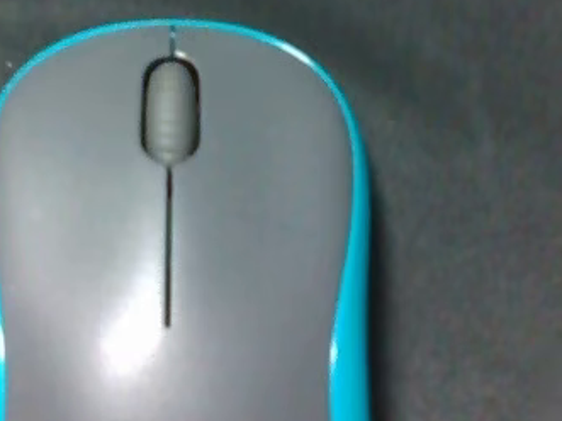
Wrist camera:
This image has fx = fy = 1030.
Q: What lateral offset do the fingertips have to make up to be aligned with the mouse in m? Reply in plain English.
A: About 0.007 m to the left.
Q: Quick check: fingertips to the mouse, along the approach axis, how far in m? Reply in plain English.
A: That'd be 0.023 m.
